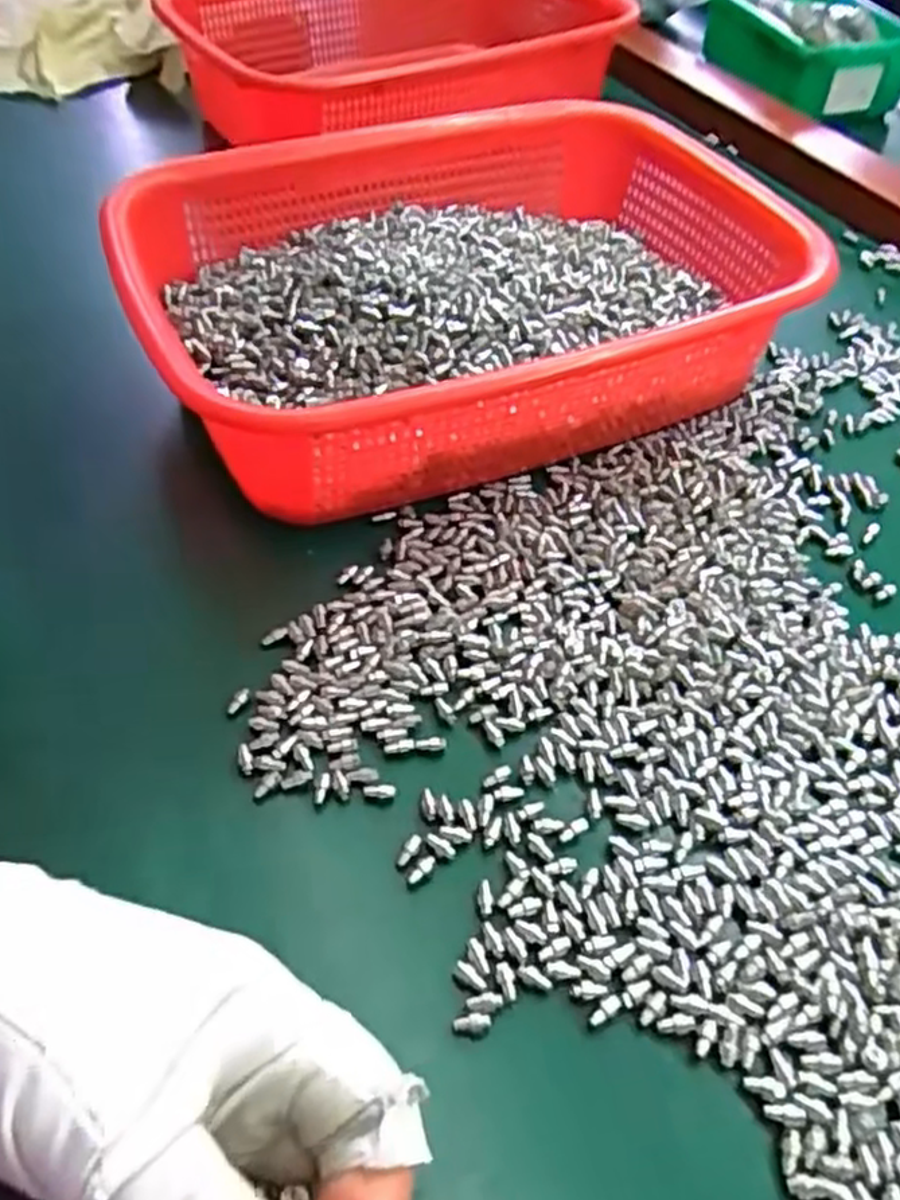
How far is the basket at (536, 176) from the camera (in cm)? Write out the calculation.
Opposite edges: (153, 369), (827, 235)
True span ≈ 31.7 cm
Span in pixels = √((827 - 153)² + (369 - 235)²) = 687 px
Focal length ≈ 890 px
Depth = focal length × true span / span in pixels = 890 × 31.7 / 687 = 41.1 cm
